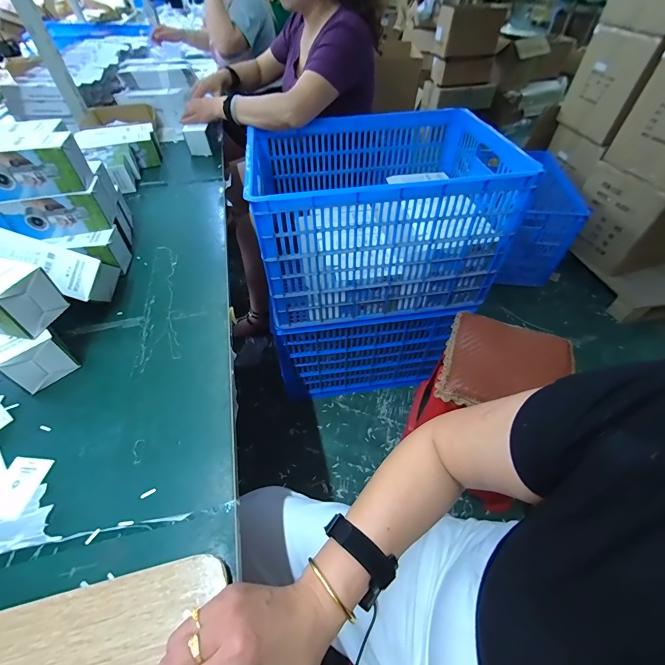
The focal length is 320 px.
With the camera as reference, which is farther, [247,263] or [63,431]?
[247,263]

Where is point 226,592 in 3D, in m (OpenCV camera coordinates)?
(-0.090, 0.221, 0.274)

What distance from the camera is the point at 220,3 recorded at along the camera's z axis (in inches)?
48.86

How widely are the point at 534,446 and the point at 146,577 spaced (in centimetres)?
36.1

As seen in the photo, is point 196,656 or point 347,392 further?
point 347,392

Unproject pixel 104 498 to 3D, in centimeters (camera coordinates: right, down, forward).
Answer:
(-25.8, 18.8, 36.6)

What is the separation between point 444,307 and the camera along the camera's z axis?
3.286 ft

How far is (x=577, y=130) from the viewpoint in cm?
175.1

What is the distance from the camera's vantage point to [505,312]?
1588mm

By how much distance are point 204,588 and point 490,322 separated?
2.751ft

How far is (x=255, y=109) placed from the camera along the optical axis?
0.881m

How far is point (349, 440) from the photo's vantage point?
1158 mm

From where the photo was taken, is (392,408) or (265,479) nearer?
(265,479)

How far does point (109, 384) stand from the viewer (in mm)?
461

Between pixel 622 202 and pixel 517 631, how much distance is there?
1.830m

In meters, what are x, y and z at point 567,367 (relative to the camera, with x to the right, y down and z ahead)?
(0.575, 0.085, 0.789)

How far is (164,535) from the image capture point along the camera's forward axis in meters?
0.342

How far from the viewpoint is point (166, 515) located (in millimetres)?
355

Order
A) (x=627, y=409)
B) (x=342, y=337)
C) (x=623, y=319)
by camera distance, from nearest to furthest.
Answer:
(x=627, y=409) < (x=342, y=337) < (x=623, y=319)

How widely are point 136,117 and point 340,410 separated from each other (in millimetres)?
1254

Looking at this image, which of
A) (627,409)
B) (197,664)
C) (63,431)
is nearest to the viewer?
(627,409)

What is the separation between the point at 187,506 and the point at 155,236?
1.923 ft

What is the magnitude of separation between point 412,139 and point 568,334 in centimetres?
115.1
